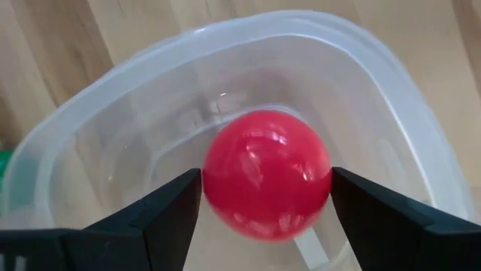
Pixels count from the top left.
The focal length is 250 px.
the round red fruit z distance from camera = 88 mm
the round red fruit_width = 50 mm
